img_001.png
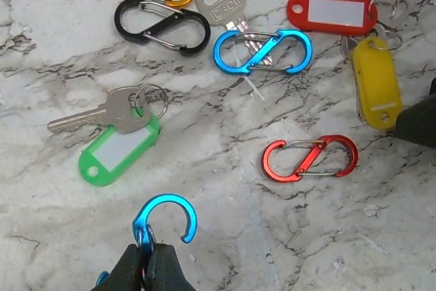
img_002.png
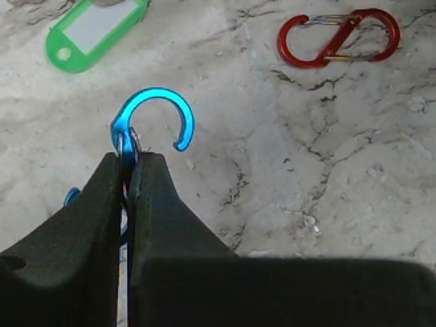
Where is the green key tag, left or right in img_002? left
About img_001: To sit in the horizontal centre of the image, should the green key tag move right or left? right
